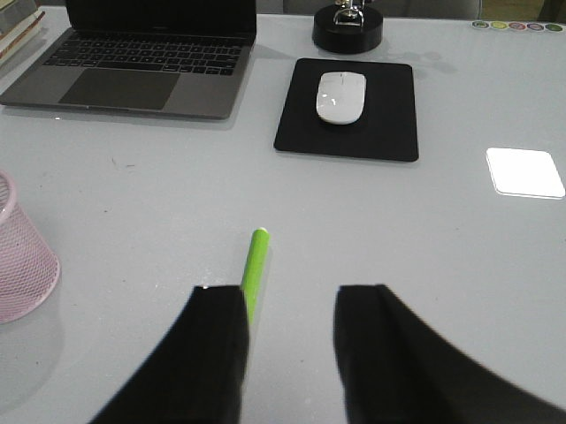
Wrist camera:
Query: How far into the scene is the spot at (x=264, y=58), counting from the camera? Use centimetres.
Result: 64.3 centimeters
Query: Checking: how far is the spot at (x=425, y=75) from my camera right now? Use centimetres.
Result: 60.4 centimeters
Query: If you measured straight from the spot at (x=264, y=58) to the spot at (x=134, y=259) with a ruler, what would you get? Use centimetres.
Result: 37.5 centimeters
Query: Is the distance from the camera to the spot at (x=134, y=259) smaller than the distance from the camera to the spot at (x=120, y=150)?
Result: Yes
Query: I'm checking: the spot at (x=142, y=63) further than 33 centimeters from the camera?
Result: Yes
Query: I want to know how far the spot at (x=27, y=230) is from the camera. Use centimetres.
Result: 34.6 centimeters
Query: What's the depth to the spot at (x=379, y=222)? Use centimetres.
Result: 42.5 centimeters
